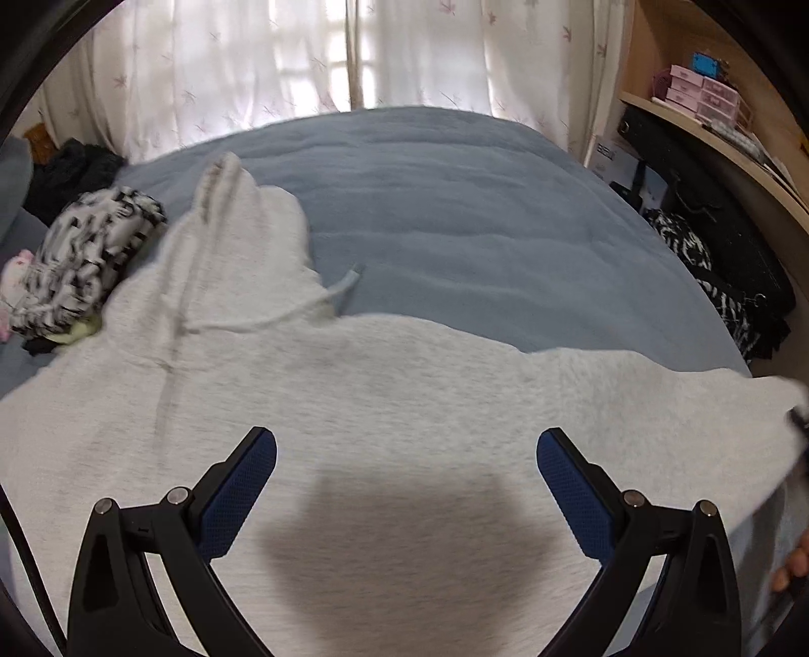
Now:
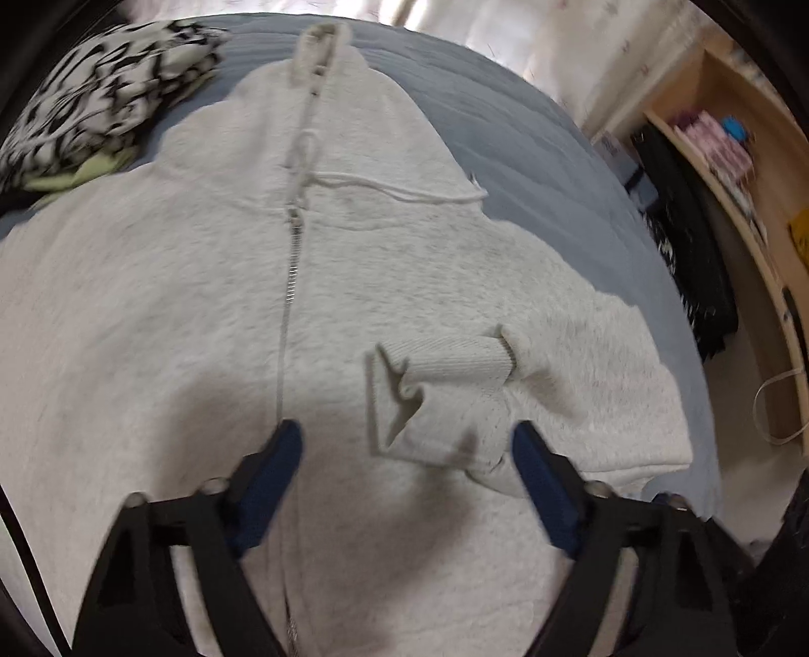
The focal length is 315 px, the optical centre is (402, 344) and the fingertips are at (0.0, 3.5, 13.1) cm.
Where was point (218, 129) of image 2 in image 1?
[133, 301]
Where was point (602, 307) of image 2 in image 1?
[537, 374]
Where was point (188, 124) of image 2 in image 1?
[116, 302]
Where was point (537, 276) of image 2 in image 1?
[400, 370]
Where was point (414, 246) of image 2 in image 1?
[240, 377]
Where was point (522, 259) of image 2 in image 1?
[366, 358]
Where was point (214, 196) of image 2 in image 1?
[126, 359]
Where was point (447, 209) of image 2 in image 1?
[275, 330]
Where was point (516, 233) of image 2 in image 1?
[357, 329]
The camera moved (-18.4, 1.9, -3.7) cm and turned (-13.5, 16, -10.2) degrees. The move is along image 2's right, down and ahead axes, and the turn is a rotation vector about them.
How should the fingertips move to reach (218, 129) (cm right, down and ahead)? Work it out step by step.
Same point in image 1: (133, 301)
Lens distortion: too large to triangulate
Estimated depth ≈ 17.1 cm
Right of the camera ≈ -14.5 cm
Down from the camera ≈ -17.0 cm
Offset = (right, down, depth) - fingertips = (-14.5, -17.0, 17.1) - (0.0, 3.5, 13.1) = (-14.5, -20.5, 4.0) cm
Between the fingers? no
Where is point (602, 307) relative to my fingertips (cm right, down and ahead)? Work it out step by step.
Same point in image 1: (537, 374)
Lens distortion: too large to triangulate
Estimated depth ≈ 27.8 cm
Right of the camera ≈ 20.8 cm
Down from the camera ≈ -3.9 cm
Offset = (right, down, depth) - fingertips = (20.8, -3.9, 27.8) - (0.0, 3.5, 13.1) = (20.8, -7.4, 14.7) cm
Between the fingers? no
